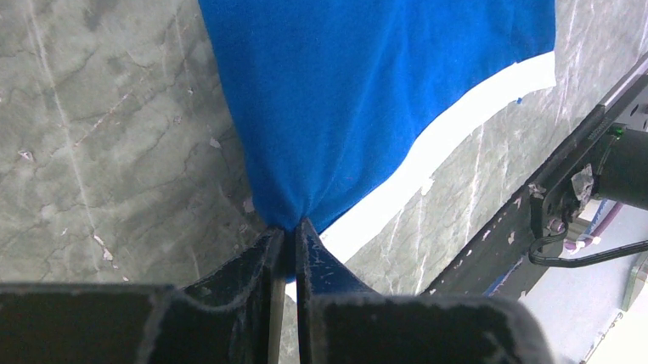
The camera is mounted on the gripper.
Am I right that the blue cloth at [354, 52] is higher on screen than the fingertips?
Yes.
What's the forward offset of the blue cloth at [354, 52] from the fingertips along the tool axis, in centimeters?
Approximately 4.6 cm.
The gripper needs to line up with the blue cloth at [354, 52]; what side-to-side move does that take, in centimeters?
Right by 2.5 cm.
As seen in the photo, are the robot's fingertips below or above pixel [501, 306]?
Above.
